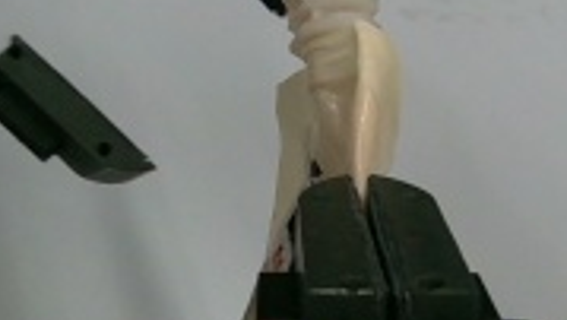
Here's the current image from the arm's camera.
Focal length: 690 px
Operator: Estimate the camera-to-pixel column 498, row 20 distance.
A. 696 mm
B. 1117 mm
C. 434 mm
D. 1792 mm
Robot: C. 434 mm
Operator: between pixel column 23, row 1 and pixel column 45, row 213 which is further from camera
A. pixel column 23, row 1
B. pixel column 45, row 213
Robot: A. pixel column 23, row 1
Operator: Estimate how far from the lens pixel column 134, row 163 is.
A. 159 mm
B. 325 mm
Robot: A. 159 mm
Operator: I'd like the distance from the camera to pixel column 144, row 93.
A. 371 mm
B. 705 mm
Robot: A. 371 mm
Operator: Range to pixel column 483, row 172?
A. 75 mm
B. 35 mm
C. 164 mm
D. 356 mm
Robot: D. 356 mm
